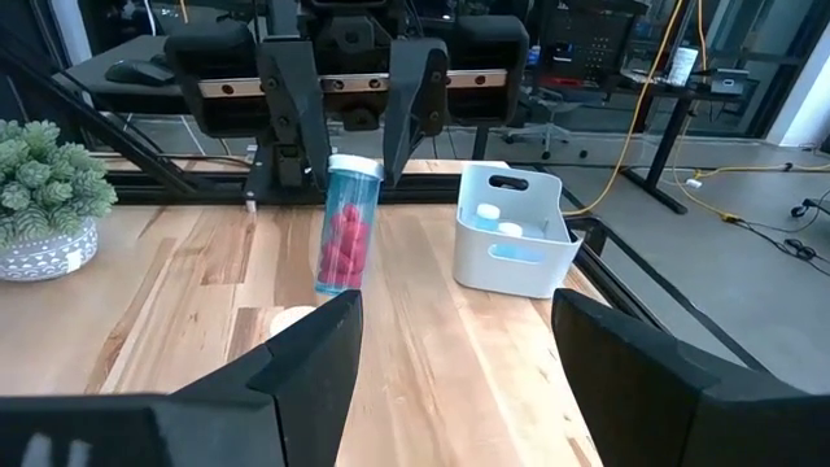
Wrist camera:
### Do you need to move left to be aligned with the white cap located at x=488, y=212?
no

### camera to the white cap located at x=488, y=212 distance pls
about 51.8 centimeters

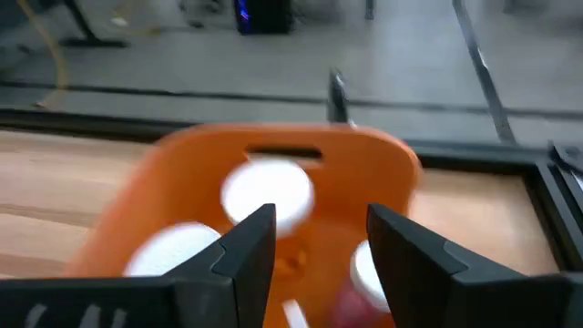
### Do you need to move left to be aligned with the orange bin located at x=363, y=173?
no

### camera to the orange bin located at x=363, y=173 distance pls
about 17.5 centimeters

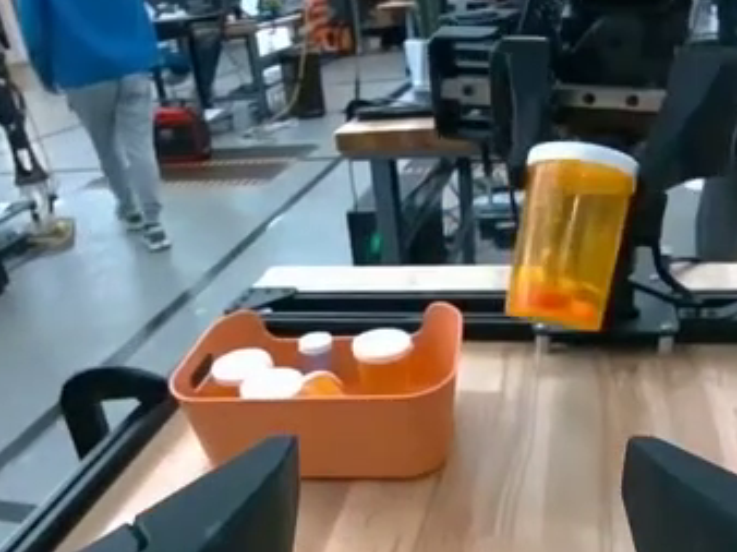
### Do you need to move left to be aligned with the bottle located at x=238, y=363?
yes

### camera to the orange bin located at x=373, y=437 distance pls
about 47.0 centimeters

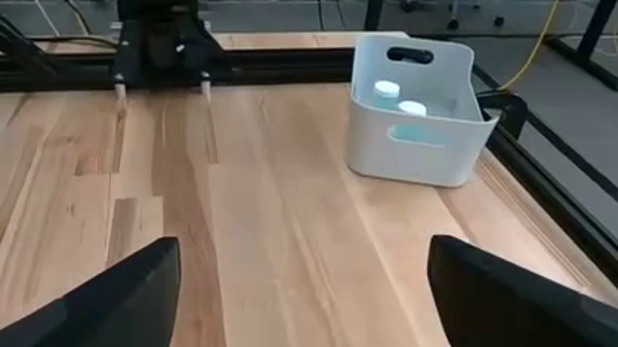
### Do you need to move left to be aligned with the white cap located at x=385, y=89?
no

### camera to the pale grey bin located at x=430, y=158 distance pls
about 46.4 centimeters

